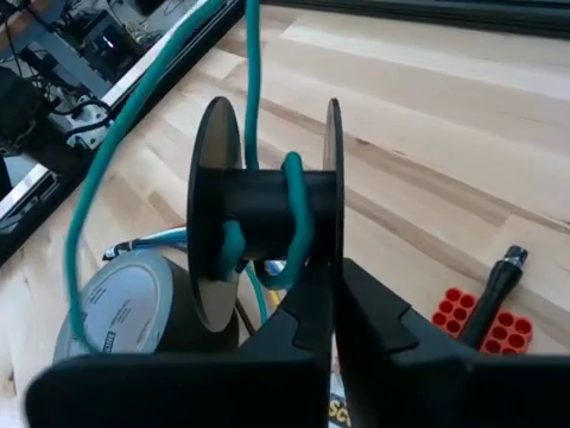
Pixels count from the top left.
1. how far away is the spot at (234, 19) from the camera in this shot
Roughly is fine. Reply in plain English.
Measured from the camera, the spot at (234, 19) is 59 cm away.
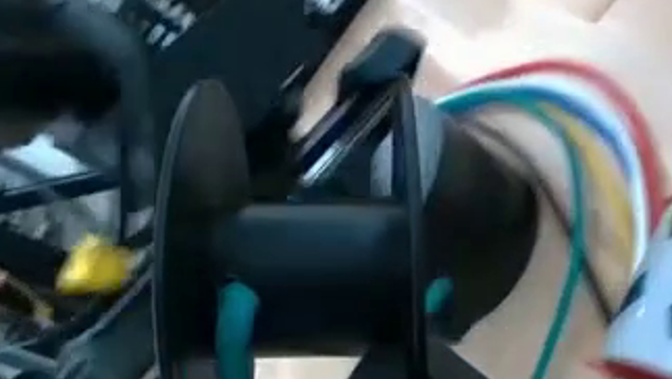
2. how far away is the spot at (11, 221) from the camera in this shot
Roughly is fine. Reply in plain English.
Measured from the camera, the spot at (11, 221) is 70 cm away.
